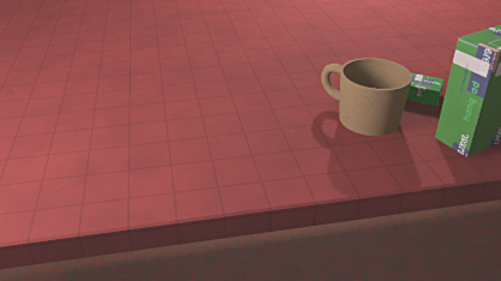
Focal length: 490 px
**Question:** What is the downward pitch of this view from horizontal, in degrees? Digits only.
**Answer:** 36

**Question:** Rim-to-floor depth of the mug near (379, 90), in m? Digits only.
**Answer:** 0.057

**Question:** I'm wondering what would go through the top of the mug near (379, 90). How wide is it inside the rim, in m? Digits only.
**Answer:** 0.069

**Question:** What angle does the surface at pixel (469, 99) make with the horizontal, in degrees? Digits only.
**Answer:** 90

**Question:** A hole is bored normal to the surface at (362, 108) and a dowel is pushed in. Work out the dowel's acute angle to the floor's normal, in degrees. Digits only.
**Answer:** 86

